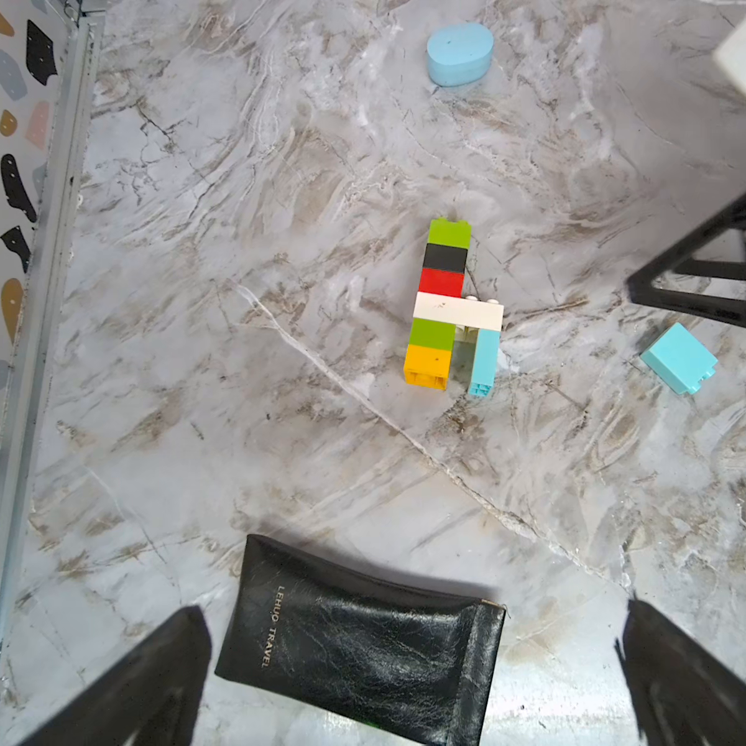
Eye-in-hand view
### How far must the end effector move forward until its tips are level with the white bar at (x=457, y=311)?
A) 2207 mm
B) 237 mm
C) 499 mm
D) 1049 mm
B

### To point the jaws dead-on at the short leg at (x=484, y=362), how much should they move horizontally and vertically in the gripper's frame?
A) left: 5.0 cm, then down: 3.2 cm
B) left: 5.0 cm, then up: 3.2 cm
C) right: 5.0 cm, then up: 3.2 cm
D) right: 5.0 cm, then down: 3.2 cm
D

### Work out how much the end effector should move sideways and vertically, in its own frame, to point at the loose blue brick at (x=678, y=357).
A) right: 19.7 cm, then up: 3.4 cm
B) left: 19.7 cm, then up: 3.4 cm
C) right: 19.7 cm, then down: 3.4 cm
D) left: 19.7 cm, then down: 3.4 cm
C

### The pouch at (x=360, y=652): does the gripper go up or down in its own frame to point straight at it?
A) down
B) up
A

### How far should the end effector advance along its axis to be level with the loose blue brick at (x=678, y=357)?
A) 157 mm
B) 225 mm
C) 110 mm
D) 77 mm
B

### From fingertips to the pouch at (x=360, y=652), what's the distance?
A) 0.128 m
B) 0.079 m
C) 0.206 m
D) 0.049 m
C

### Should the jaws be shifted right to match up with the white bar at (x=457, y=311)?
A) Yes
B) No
A

